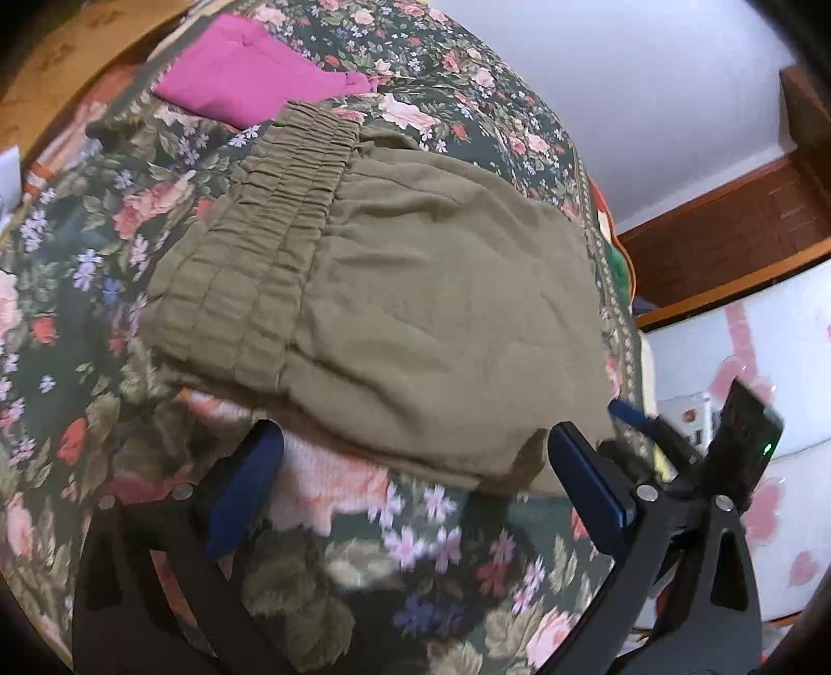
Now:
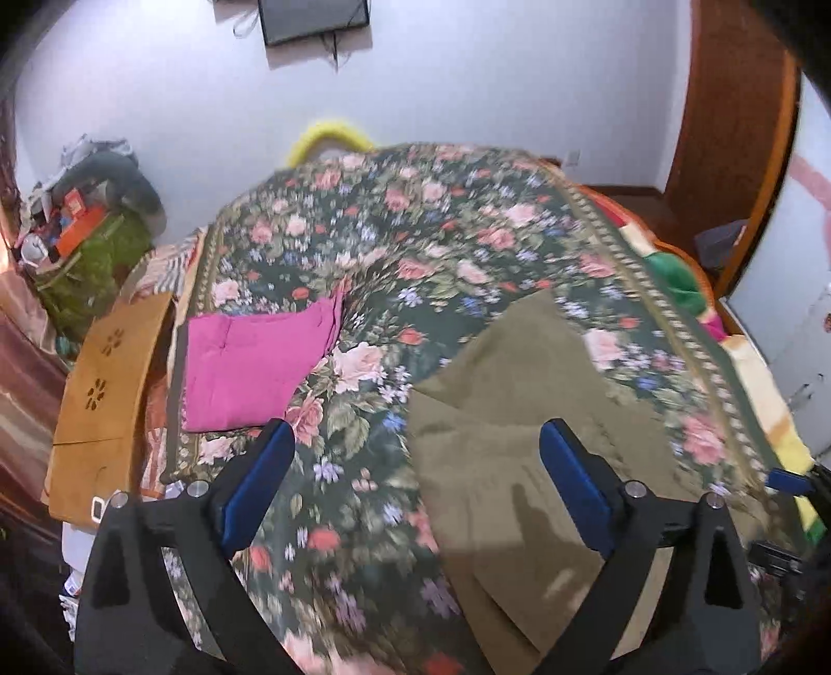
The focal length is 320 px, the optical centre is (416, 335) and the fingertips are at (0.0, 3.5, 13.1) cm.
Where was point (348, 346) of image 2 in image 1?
[402, 99]
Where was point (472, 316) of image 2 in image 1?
[501, 159]
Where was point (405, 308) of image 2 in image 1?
[460, 113]
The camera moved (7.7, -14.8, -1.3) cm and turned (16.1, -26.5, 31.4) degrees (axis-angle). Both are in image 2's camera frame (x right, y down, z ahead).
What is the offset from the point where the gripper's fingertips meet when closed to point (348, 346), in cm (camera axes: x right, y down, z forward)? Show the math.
Same point in image 1: (402, 99)
Lens distortion: too large to triangulate
Depth by eye ~ 30.0 cm
Right of the camera = (x - centre x) * depth / focal length = (348 - 416) * 30.0 / 320 = -6.4 cm
Down from the camera = (y - centre y) * depth / focal length = (346 - 335) * 30.0 / 320 = 1.0 cm
Offset = (right, down, depth) - fingertips = (-6.4, 1.0, 30.0) - (0.0, 3.5, 13.1) = (-6.4, -2.5, 16.9) cm
Between the fingers? no
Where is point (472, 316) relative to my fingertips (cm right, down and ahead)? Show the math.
Same point in image 1: (501, 159)
Lens distortion: too large to triangulate
Depth by eye ~ 31.0 cm
Right of the camera = (x - centre x) * depth / focal length = (472 - 416) * 31.0 / 320 = 5.4 cm
Down from the camera = (y - centre y) * depth / focal length = (316 - 335) * 31.0 / 320 = -1.8 cm
Offset = (right, down, depth) - fingertips = (5.4, -1.8, 31.0) - (0.0, 3.5, 13.1) = (5.4, -5.3, 17.9) cm
Between the fingers? no
